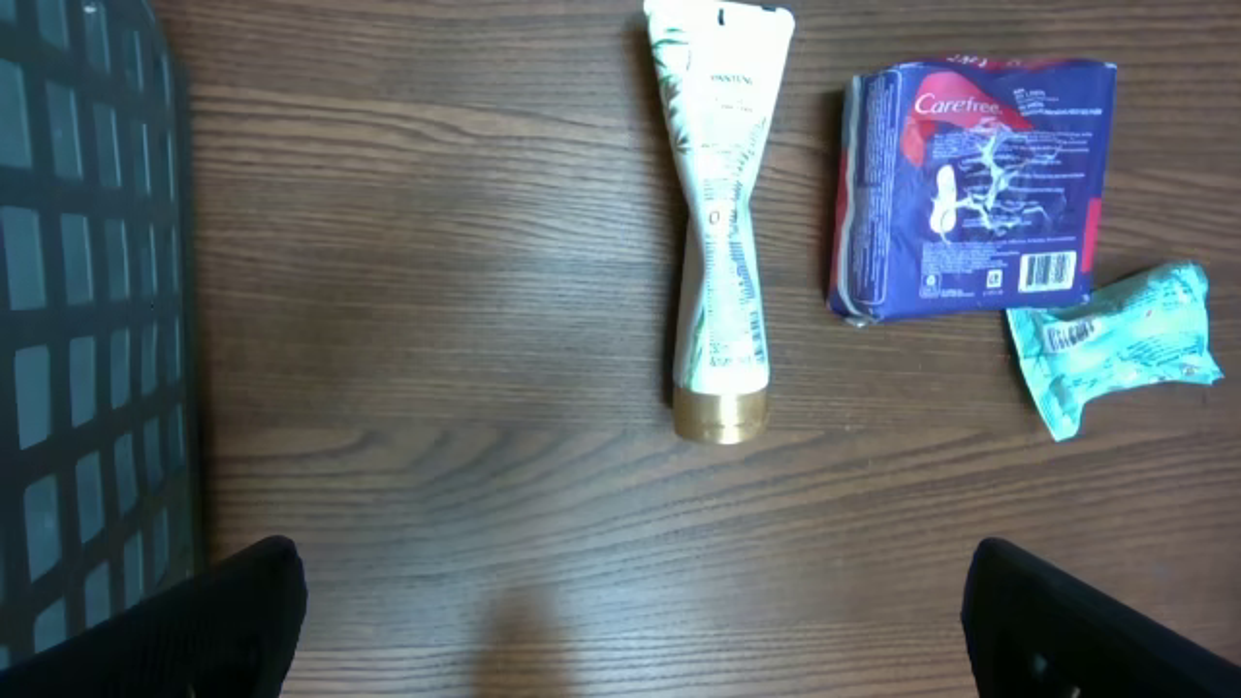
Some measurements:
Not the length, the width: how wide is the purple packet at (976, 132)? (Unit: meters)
0.126 meters.

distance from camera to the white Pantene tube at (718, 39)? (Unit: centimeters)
28.6 centimeters.

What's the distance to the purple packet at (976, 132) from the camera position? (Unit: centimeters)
28.9 centimeters.

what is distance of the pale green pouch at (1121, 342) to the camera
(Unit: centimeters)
35.7 centimeters.

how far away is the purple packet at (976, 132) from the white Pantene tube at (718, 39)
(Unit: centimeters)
12.7 centimeters.

